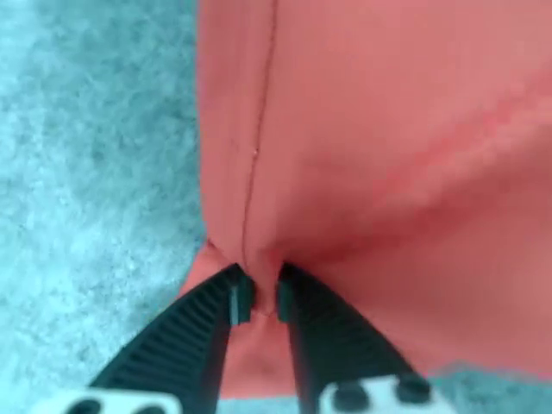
- Please tell me the depth of the spot at pixel (507, 239) as seen from the camera. In metres, please. Roughly is fine. Format: JSON
- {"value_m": 0.12}
- i need the depth for the spot at pixel (461, 281)
In metres, please. Roughly is fine. Format: JSON
- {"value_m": 0.12}
- i need the depth for the spot at pixel (548, 289)
In metres, please. Roughly is fine. Format: JSON
- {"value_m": 0.12}
- From the camera, how far is the spot at pixel (311, 219)? In metres, please. Roughly is fine. Format: JSON
- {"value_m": 0.12}
- What's nearer the camera in this picture, the spot at pixel (109, 198) or the spot at pixel (371, 394)? Format: JSON
- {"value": "spot at pixel (371, 394)"}
